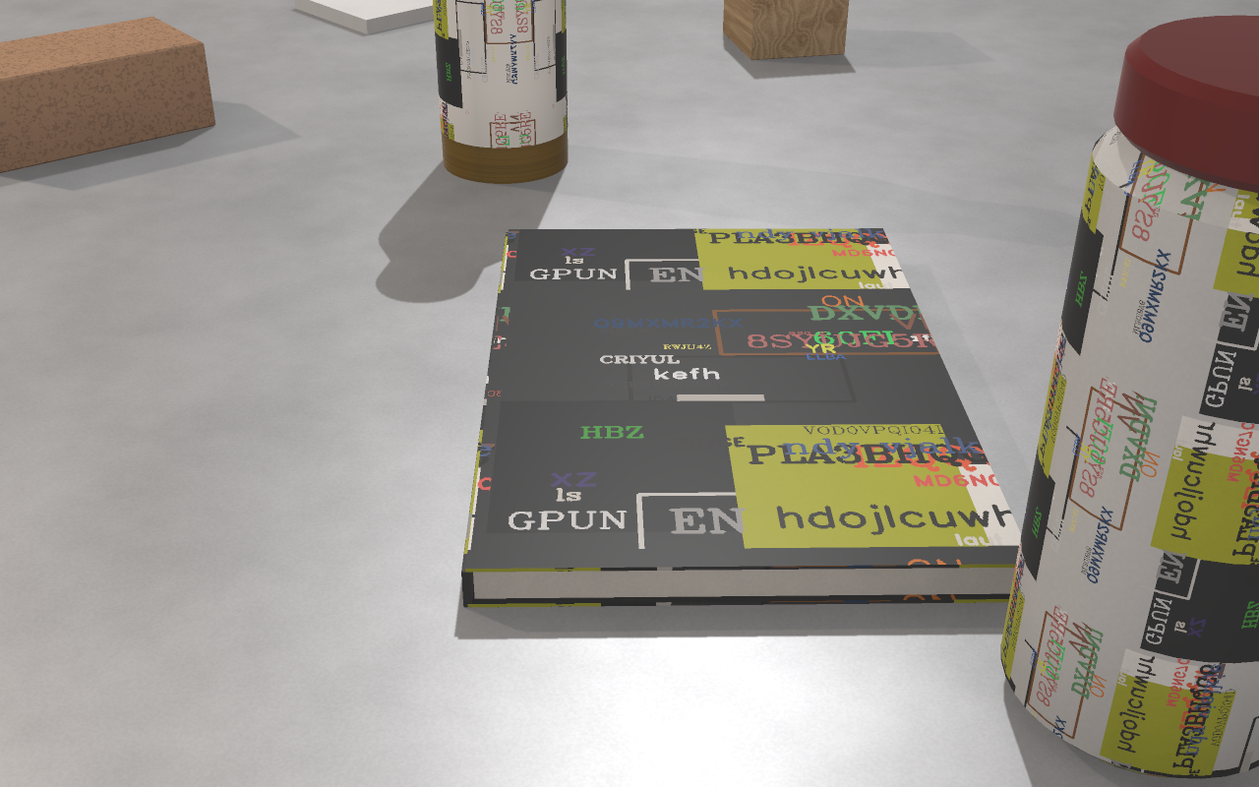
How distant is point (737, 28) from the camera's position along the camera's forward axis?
28.08 inches

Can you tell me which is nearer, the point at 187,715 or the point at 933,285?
the point at 187,715

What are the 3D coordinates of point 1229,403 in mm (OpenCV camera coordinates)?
(100, 2, 231)

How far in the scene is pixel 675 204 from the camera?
535 millimetres

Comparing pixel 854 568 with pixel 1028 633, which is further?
pixel 854 568

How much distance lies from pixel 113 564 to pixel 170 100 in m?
0.31

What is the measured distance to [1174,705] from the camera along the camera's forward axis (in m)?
0.26

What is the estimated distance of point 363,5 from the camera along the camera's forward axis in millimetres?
753

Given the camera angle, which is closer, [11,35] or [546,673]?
[546,673]

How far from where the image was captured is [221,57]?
27.37 inches

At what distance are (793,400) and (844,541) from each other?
6.6 centimetres

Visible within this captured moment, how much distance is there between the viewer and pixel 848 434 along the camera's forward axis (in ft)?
1.21

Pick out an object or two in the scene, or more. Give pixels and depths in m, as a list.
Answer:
- book (724,429): 0.372 m

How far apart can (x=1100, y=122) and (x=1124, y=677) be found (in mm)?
414

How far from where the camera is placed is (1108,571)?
25.7cm

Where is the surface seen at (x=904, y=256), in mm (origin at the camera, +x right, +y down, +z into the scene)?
(98, -49, 495)

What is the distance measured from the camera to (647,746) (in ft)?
0.94
